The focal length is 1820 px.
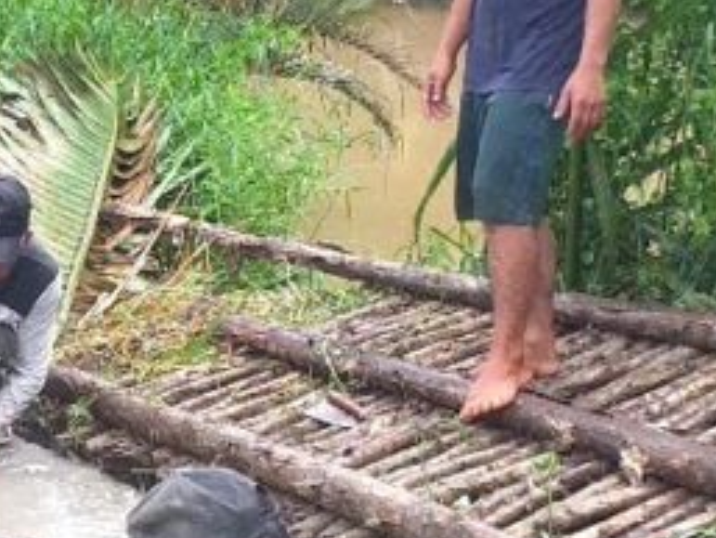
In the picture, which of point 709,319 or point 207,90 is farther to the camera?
point 207,90

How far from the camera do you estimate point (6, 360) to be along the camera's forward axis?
4675mm

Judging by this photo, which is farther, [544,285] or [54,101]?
[54,101]

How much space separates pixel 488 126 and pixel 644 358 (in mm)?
867

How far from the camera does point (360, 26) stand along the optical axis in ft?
34.4

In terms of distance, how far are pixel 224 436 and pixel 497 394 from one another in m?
0.70

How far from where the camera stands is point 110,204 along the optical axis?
660 centimetres

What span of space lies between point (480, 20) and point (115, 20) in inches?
160

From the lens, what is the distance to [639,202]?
5.65m

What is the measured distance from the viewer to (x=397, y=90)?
13424mm

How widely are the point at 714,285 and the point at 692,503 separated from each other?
1.23 metres

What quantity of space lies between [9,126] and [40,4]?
5.00ft

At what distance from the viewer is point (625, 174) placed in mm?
5552

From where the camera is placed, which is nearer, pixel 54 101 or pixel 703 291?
pixel 703 291

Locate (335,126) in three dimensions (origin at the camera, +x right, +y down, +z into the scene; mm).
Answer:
(-132, -777, 10157)

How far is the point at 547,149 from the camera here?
4.72 meters

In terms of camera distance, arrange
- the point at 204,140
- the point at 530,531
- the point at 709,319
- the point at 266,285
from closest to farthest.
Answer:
the point at 530,531 → the point at 709,319 → the point at 266,285 → the point at 204,140

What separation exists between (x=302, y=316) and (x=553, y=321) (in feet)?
3.45

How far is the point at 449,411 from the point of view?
5008 millimetres

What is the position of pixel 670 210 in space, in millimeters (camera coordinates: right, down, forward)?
(879, -170, 5582)

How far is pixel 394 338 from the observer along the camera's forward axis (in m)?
5.55

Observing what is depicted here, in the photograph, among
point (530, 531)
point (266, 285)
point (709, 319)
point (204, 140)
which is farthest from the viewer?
point (204, 140)

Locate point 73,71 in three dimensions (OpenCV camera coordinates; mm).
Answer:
(-1154, -814, 7422)
